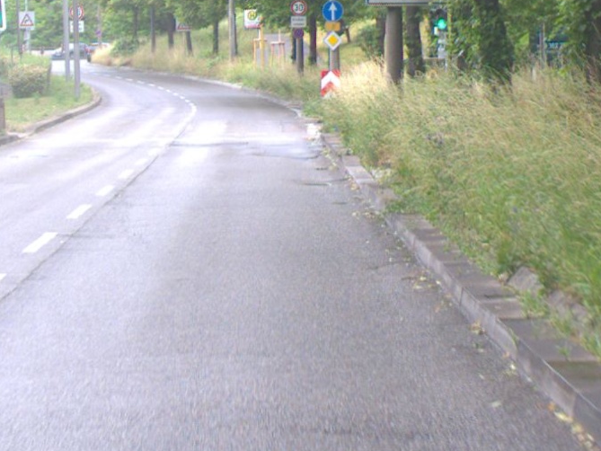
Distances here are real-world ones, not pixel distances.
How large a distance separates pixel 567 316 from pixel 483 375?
1.94m

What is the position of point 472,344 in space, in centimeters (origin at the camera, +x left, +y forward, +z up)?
(-101, 1819, -69)

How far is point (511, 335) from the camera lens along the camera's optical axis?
18.2 metres

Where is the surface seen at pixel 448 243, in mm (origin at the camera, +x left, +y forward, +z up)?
(-1255, 26249, -148)

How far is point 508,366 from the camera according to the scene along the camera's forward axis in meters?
16.7

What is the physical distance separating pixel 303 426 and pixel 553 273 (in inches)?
196

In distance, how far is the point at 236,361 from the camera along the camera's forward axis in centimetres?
1711

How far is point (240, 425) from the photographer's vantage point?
45.2 feet

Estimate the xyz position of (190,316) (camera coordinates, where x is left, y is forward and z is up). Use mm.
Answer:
(714, 20025, -587)

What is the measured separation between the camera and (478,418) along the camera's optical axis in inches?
556

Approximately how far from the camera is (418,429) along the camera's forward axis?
44.9 feet

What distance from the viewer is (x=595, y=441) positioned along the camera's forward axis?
1309cm

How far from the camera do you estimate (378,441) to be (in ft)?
43.7

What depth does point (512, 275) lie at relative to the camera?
21.6 m
